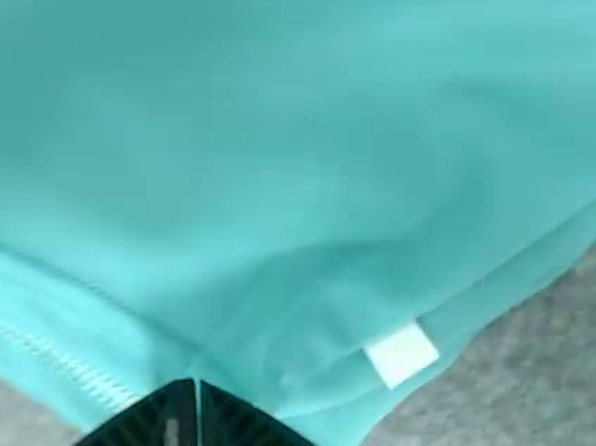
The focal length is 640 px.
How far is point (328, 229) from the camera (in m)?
0.144
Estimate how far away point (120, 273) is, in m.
0.148
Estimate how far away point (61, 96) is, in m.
0.136
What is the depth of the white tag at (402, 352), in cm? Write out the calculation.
True span ≈ 1.4 cm
Edge pixels: (376, 369), (427, 337)
Apparent span = √((427 − 376)² + (369 − 337)²) = 60 px
Depth = focal length × true span ÷ apparent span = 640 × 1.4 ÷ 60 = 14.9 cm
